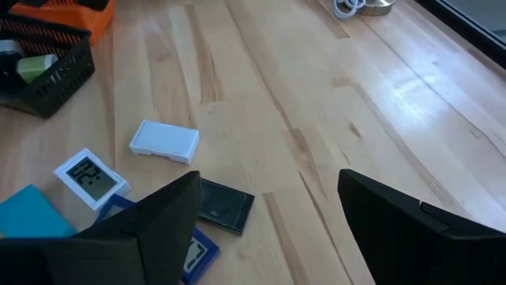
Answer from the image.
What's the forward offset of the white block at <162, 139> from the fingertips along the tool axis?
1: 0.079 meters
2: 0.023 meters
3: 0.148 meters
4: 0.042 meters
3: 0.148 meters
Does the white block at <162, 139> appear on the left or right relative to the tool tip?
1: right
2: left
2: left
